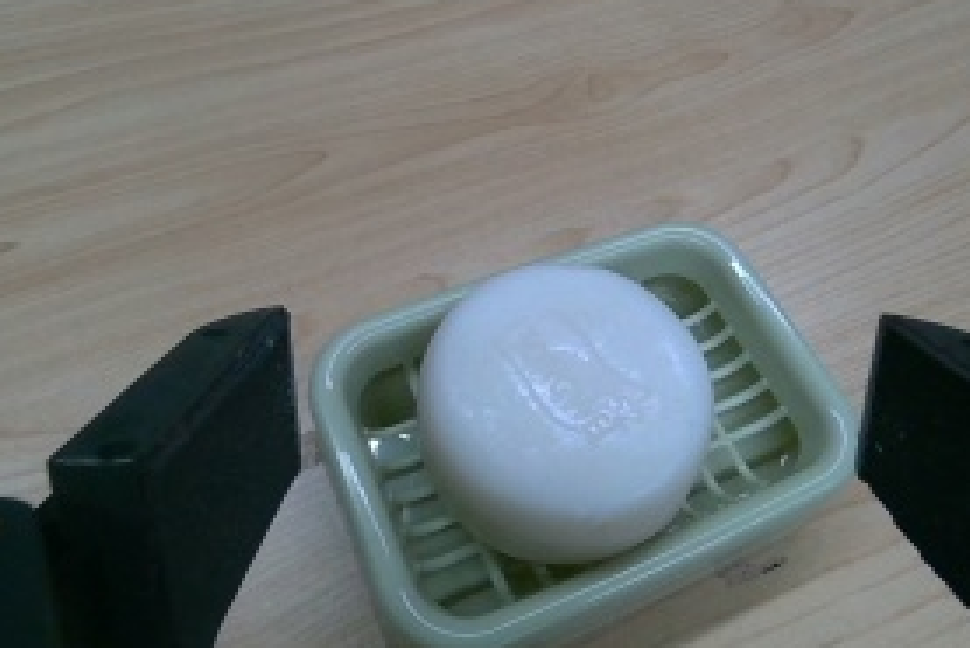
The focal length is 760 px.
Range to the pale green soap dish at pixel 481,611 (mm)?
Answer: Looks like 163 millimetres.
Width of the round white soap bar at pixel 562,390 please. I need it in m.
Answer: Maybe 0.060 metres.
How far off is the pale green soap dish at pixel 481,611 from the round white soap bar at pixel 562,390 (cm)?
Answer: Around 5.1 centimetres.
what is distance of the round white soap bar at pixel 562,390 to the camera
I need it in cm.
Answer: I'd say 15.9 centimetres.
